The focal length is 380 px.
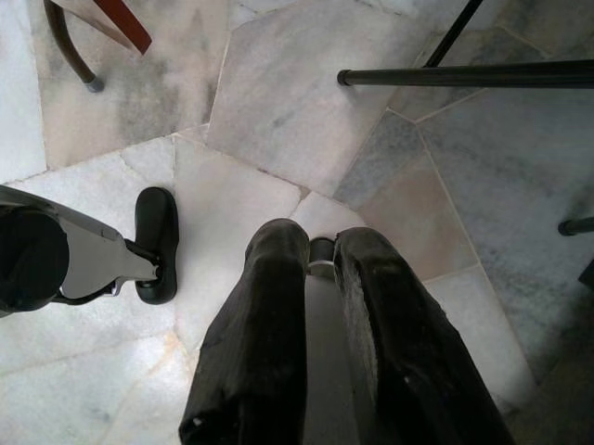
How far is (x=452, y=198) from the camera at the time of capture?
62.2 cm

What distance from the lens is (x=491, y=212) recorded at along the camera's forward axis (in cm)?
62.0

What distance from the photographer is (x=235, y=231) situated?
0.66 m

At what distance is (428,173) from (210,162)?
36.9cm

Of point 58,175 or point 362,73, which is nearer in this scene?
point 362,73

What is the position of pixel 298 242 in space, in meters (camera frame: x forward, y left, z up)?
(0.086, -0.001, -0.006)

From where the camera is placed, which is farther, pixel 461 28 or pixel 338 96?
pixel 338 96

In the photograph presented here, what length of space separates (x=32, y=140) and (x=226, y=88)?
35.6 centimetres

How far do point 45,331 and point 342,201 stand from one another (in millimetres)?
581

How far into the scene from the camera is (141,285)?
597mm

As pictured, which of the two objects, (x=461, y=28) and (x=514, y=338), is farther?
(x=514, y=338)

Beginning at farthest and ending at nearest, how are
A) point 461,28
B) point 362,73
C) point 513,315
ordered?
1. point 513,315
2. point 362,73
3. point 461,28

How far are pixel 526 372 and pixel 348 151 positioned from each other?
0.49 m

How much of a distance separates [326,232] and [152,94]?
379 mm

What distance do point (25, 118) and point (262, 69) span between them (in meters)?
0.42

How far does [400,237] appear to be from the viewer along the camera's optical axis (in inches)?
25.05

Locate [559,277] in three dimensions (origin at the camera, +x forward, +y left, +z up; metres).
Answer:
(0.617, -0.440, -0.100)

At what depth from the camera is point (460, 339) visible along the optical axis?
6.5 centimetres

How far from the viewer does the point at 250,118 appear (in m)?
0.63

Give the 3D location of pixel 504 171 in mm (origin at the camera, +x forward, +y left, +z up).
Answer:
(613, -346, 76)

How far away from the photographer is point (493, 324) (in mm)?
647

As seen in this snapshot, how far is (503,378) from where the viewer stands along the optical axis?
0.65 metres

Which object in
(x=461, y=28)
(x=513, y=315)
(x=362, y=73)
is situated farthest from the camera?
(x=513, y=315)
